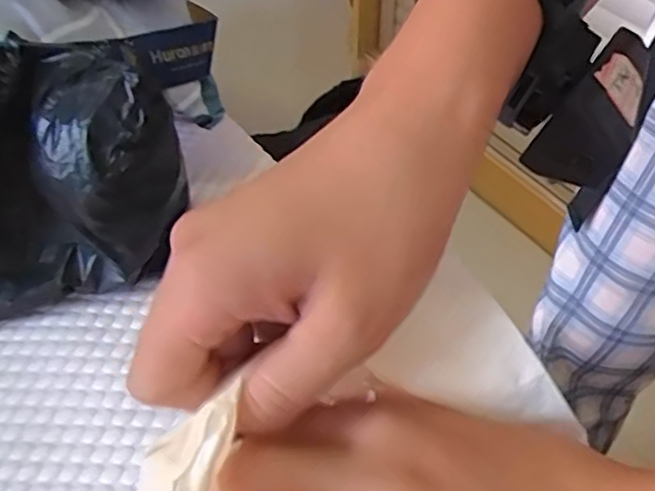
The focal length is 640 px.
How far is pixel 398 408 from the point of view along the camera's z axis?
0.190m

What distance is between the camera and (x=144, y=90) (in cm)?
53.1

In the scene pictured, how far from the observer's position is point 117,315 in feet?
1.992

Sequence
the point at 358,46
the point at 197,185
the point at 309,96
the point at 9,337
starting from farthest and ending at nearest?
the point at 309,96
the point at 358,46
the point at 197,185
the point at 9,337

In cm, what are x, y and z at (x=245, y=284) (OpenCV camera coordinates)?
(-2.1, 1.0, 16.6)

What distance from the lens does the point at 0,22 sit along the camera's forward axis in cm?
60.1

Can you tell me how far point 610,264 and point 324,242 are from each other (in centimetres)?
40.0

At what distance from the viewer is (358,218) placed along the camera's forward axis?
17.0cm

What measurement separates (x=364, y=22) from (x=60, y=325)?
106.4cm

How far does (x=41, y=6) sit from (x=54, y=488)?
42.6 cm

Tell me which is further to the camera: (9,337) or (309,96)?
(309,96)

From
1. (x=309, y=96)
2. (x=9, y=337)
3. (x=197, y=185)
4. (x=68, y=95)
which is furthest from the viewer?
(x=309, y=96)

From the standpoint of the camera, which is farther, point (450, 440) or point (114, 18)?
point (114, 18)

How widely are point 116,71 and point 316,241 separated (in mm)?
432

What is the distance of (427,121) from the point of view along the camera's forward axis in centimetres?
18.0

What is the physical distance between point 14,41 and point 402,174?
0.498 metres

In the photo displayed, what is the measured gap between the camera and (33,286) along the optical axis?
0.600m

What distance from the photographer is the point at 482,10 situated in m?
0.191

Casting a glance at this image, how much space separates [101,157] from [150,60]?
0.557ft

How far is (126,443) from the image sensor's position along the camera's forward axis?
0.519m

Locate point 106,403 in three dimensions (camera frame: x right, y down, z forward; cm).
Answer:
(-18.6, 13.3, 54.7)

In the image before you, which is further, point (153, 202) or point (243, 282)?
point (153, 202)

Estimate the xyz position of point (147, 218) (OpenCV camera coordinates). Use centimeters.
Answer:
(-16.0, -2.4, 57.8)
